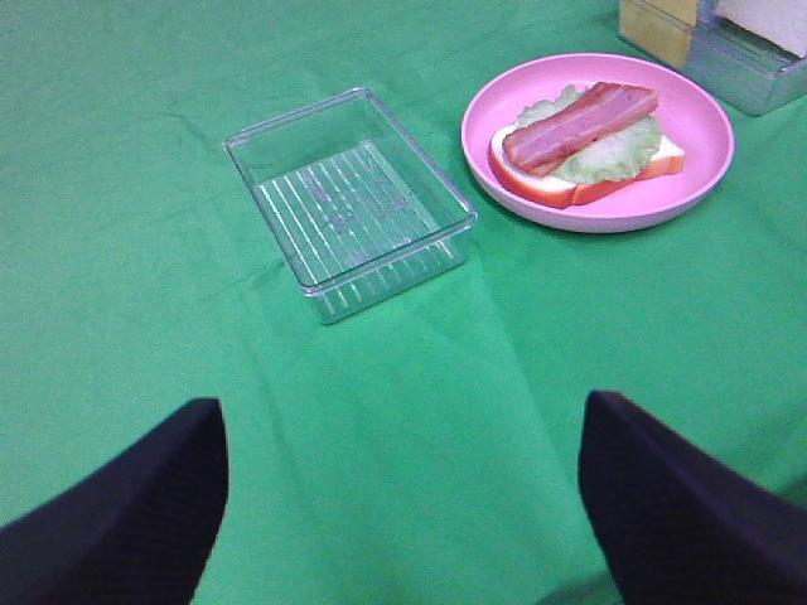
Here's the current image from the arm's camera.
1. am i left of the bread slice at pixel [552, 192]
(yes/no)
Yes
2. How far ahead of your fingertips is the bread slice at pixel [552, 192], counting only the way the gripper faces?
365 mm
